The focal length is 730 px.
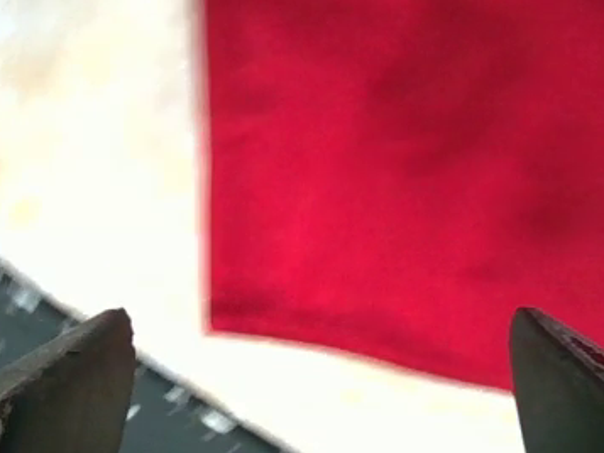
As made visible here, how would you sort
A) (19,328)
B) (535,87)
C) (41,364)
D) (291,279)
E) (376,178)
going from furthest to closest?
(19,328) → (291,279) → (376,178) → (535,87) → (41,364)

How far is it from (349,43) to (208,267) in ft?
0.323

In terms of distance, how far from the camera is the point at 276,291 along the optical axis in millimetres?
262

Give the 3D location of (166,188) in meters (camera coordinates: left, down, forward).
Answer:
(0.048, -0.014, 0.263)

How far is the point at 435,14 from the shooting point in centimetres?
20.6

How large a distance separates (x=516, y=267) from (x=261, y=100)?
0.317ft

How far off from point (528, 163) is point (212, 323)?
131 millimetres

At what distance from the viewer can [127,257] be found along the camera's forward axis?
0.280 m

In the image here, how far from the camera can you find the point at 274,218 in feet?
0.823

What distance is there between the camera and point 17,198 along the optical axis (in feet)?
0.946

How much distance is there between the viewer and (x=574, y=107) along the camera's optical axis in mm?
202

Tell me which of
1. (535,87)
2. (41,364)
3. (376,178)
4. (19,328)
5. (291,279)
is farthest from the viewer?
(19,328)

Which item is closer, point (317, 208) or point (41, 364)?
point (41, 364)

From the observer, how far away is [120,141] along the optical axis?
0.859 feet

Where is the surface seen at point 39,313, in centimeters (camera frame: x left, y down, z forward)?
(10.7, 3.6, 30.5)

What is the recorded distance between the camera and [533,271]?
0.733ft

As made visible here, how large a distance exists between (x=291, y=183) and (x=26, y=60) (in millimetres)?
106

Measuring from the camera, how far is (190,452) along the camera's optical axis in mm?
305

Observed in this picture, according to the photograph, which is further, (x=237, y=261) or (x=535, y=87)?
(x=237, y=261)

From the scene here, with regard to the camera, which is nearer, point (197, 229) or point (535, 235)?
point (535, 235)

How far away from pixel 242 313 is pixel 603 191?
13.2 centimetres

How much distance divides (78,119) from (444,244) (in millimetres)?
136

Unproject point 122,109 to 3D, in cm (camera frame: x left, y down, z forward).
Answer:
(6.2, -4.1, 25.7)
